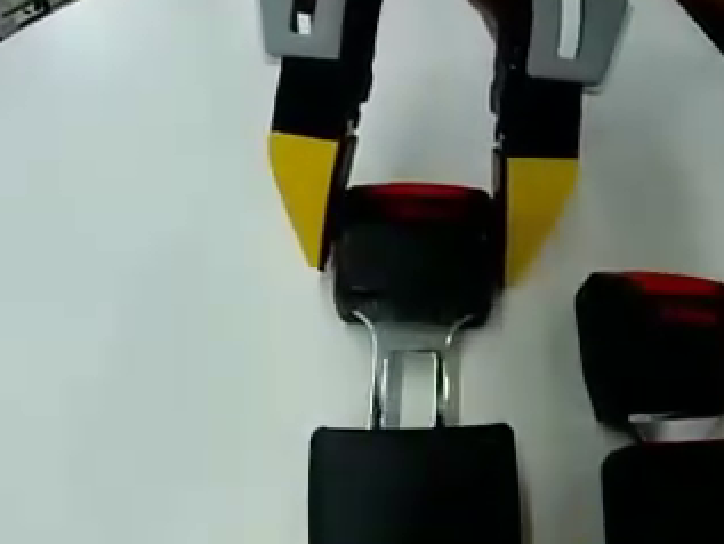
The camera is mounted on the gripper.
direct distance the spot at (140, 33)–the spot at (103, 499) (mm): 333
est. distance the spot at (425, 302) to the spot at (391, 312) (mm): 11
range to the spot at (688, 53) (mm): 256
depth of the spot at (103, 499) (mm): 127
